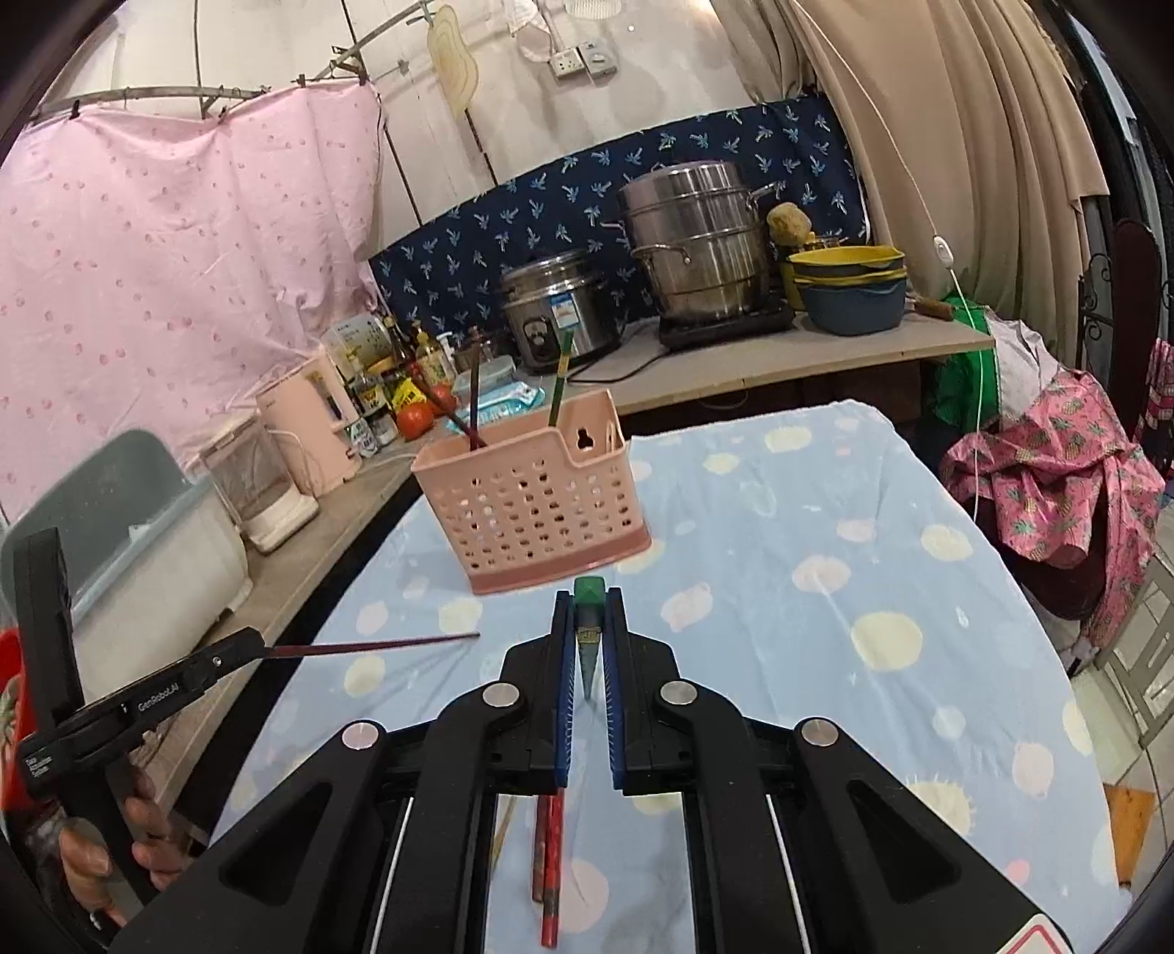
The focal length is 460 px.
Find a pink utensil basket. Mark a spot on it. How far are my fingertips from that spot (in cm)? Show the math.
Where the fingertips would meet: at (593, 618), depth ≈ 12.9 cm
Pink utensil basket: at (544, 505), depth ≈ 39.6 cm
Forward = object depth − fingertip depth = 39.6 − 12.9 = 26.7 cm
Right of the fingertips ≈ -4.1 cm
Down from the fingertips ≈ -2.6 cm
Distance = √(forward² + right² + down²) = √(26.7² + (-4.1)² + (-2.6)²) = 27.1 cm
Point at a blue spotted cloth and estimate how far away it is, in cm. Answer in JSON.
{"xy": [438, 276], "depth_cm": 121.7}
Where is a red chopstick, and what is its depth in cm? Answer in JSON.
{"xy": [552, 856], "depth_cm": 20.1}
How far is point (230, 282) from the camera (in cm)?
71.2
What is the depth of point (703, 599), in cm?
34.8
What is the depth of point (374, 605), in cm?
46.9
